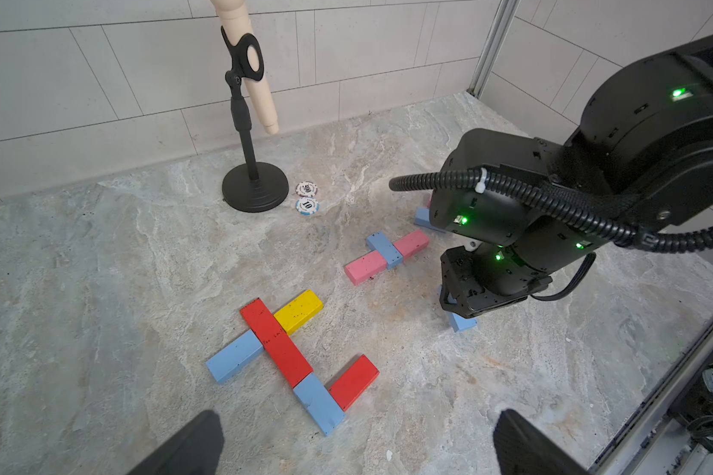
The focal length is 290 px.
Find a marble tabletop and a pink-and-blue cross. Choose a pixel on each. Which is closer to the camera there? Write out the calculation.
Marble tabletop: pixel (93, 276), depth ≈ 40.0 cm
Pink-and-blue cross: pixel (387, 253), depth ≈ 45.1 cm
Compare the depths: 40.0 < 45.1
Closer to the camera: marble tabletop
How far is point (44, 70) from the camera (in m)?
0.405
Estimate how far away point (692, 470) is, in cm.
32.9
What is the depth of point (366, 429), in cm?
32.5
